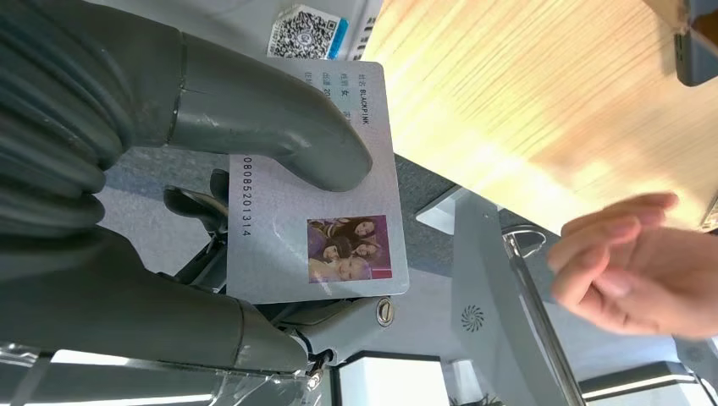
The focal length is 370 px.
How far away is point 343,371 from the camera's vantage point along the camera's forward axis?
3.37 metres
